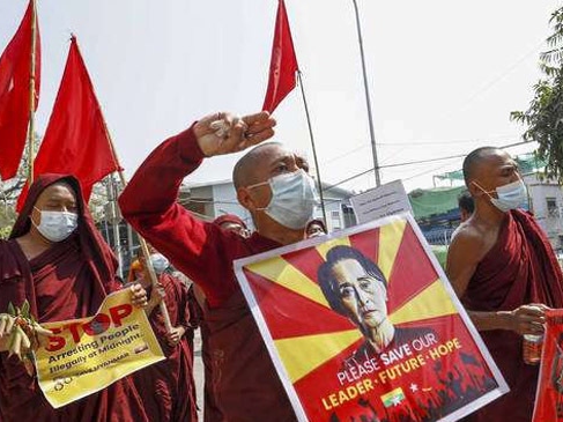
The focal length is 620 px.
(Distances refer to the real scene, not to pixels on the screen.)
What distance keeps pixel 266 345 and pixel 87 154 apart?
347 centimetres

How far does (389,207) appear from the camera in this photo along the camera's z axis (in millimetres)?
5211

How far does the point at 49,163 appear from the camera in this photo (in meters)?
4.84

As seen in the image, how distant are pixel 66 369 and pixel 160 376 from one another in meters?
1.72

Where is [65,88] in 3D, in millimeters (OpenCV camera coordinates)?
(-1723, -977, 4959)

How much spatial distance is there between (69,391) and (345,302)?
5.54 feet

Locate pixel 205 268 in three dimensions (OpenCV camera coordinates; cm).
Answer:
(-24, 18, 194)

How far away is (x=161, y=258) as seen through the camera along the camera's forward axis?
567 centimetres

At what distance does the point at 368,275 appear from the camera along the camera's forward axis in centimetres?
186

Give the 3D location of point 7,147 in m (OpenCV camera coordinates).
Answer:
(-2.21, -0.51, 5.04)

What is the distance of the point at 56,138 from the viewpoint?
4.76 metres

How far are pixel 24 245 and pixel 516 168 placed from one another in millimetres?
2580

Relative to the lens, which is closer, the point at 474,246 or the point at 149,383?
the point at 474,246

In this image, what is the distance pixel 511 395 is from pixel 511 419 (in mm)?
100

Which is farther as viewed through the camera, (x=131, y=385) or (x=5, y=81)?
(x=5, y=81)

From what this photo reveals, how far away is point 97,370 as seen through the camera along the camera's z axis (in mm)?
3028

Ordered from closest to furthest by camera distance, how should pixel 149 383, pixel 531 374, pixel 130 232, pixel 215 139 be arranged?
pixel 215 139
pixel 531 374
pixel 149 383
pixel 130 232

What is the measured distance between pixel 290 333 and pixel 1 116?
4154 mm

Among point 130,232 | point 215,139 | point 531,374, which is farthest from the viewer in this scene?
point 130,232

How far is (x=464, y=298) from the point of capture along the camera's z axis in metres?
2.95

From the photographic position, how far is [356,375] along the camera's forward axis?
1711 millimetres

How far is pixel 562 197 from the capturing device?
27984 mm
